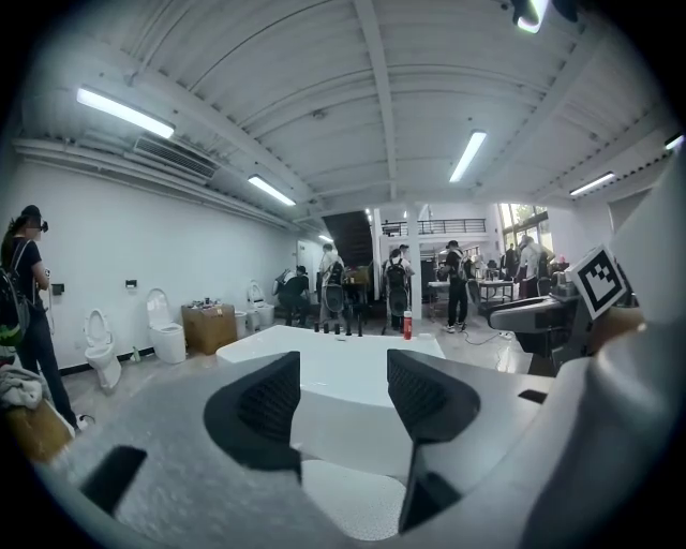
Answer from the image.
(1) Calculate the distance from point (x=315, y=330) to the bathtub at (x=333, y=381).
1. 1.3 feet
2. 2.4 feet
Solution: 2
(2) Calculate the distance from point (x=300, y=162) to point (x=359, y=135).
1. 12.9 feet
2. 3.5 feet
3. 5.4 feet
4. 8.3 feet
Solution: 2
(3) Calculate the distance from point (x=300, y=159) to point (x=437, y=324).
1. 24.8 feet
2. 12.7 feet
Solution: 2
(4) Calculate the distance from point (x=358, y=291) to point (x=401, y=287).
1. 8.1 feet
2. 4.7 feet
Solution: 2
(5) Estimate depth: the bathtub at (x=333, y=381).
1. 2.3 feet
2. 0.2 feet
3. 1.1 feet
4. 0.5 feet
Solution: 1
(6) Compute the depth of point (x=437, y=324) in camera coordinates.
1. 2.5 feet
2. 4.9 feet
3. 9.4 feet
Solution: 3
